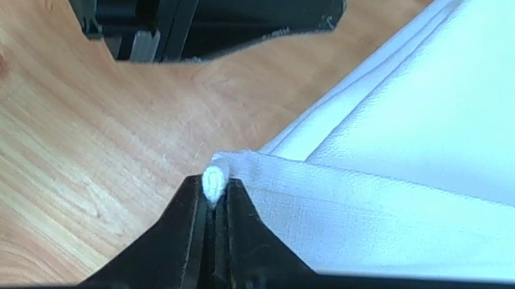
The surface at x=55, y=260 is zero inches above the table.
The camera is eleven inches above the table.
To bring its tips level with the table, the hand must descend five inches.
